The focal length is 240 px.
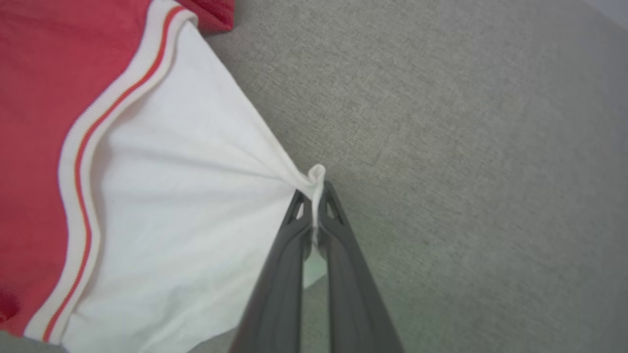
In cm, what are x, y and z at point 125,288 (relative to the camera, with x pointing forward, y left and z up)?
(11.3, 9.3, -5.7)

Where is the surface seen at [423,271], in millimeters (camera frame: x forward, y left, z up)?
(125, -58, -52)

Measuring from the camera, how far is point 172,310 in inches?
4.52

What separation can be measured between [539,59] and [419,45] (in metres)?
0.092

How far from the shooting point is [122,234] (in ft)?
0.381

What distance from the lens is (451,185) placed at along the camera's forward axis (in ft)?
0.435

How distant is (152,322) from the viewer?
0.369 ft

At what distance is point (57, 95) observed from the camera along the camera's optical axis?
0.392 ft

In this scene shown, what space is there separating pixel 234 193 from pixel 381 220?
0.255ft

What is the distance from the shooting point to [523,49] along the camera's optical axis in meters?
0.158

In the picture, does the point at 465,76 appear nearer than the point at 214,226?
No

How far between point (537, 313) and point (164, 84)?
243 millimetres

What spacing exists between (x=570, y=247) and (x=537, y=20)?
16.3 cm

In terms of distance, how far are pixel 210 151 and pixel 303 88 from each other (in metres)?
0.061

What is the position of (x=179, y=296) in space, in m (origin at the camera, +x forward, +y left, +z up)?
(0.115, 0.066, -0.061)

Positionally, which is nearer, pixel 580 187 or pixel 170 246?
pixel 170 246

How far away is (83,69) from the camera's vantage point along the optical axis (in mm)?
122

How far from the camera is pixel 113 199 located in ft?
0.383

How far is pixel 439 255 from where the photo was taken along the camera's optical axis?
0.126 m

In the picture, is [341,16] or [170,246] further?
[341,16]

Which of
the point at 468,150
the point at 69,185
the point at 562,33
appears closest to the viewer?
the point at 69,185

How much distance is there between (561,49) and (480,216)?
148 mm

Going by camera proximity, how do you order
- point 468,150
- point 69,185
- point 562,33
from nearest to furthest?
point 69,185, point 468,150, point 562,33
